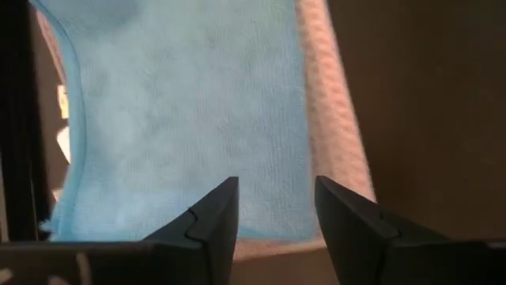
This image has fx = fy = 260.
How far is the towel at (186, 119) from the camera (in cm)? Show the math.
True size ≈ 14.9 cm
Edges: (68, 120), (306, 119)
Size in the image = √((306 − 68)² + (120 − 119)²) = 238 px
Depth = focal length × true size ÷ size in the image = 260 × 14.9 ÷ 238 = 16.3 cm
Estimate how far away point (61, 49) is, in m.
0.16
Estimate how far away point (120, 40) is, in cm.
15.8
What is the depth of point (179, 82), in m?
0.15
